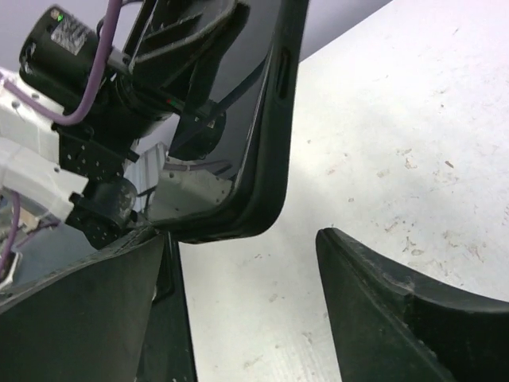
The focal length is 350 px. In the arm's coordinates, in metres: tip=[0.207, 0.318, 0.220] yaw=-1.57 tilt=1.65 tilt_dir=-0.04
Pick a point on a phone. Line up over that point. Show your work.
Phone: pixel (218, 200)
Spot straight below the gripper: (237, 232)
Error right in the image ≈ 0.012 m (measured parallel to the ground, though from here the point appears left of the landing spot)
Error up in the image ≈ -0.015 m (measured parallel to the ground, though from here the point appears above the landing spot)
Image right, in the arm's axes = (cos(yaw), sin(yaw)) = (cos(-1.57), sin(-1.57)) = (0.001, -1.000)
Image up, in the arm's axes = (-sin(yaw), cos(yaw)) = (1.000, 0.001)
Move = error right × image right + error up × image up = 0.012 × (0.001, -1.000) + (-0.015) × (1.000, 0.001) = (-0.015, -0.012) m
Target = tip + move = (0.207, 0.318) + (-0.015, -0.012) = (0.192, 0.306) m
Distance to move = √((-0.015)² + (-0.012)²) = 0.019 m
Lined up before the move (within 0.02 m)? 0.019 < 0.02, so yes
